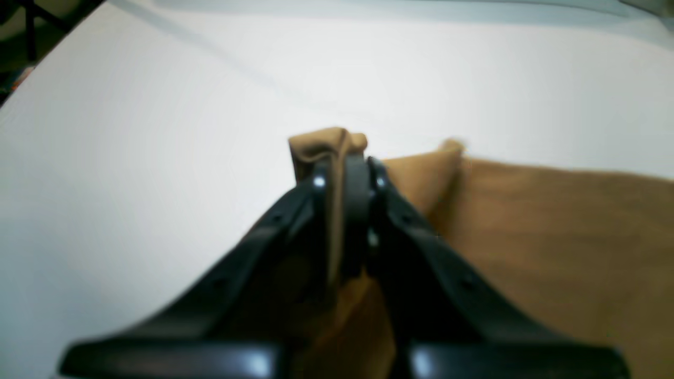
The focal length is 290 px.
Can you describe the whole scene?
A dark gripper is in the foreground, with its fingers at a bunched-up piece of brown fabric. The fabric lies on a plain white surface and spreads out toward the right. The picture is somewhat blurry, and a dark area shows in the top left corner.
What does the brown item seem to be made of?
It seems to be made of soft fabric.
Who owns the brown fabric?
The photo can't tell us who owns it.
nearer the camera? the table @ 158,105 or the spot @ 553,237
The spot @ 553,237 is the nearer one.
